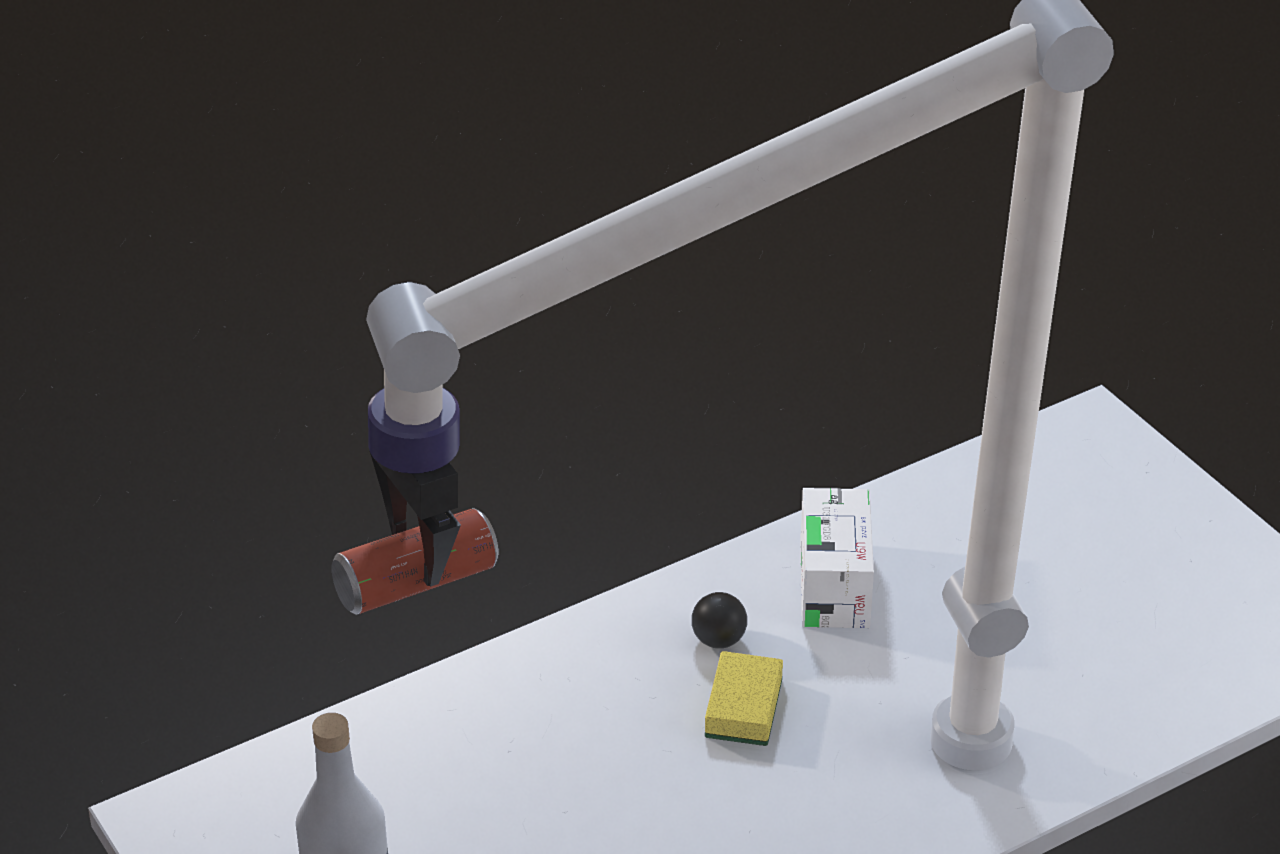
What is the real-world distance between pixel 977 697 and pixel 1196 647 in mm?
300

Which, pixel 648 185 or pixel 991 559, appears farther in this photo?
pixel 648 185

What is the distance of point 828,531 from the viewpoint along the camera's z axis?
279.5 centimetres

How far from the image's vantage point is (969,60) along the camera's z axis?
7.067 ft

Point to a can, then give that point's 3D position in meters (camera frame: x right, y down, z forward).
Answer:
[404,564], at (-0.195, 0.114, 2.285)

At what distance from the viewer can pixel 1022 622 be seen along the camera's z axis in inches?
99.86

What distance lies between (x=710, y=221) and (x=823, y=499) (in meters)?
0.731

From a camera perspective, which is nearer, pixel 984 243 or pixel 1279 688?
pixel 1279 688

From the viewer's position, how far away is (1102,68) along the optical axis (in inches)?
85.12

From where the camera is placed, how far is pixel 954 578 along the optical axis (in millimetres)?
2563

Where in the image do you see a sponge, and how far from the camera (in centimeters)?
[743,698], 268.1 centimeters

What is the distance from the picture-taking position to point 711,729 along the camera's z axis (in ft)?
8.757

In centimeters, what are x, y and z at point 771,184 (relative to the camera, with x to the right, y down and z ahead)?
(10.3, -18.9, 215.1)

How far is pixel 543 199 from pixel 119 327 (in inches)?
29.83

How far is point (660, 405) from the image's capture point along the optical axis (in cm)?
425.1

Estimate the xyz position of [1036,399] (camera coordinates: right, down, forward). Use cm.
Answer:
(34.3, -2.4, 238.3)

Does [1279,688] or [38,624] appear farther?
[38,624]

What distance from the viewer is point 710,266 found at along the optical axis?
4.531m

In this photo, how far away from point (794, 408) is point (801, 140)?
2.105 meters
